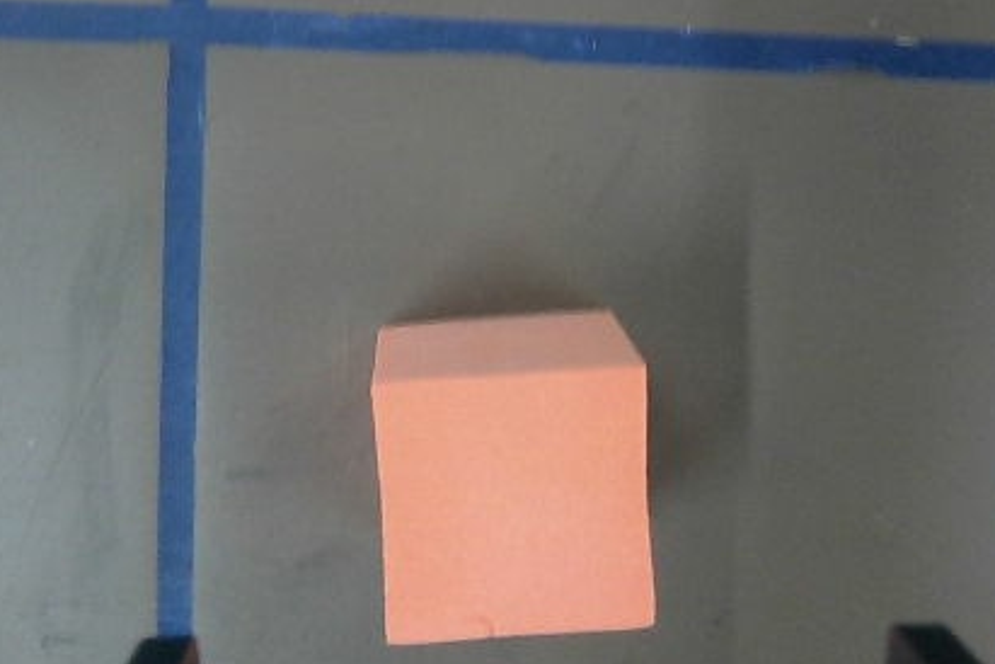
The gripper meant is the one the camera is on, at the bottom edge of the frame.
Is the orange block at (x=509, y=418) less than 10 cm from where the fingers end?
yes
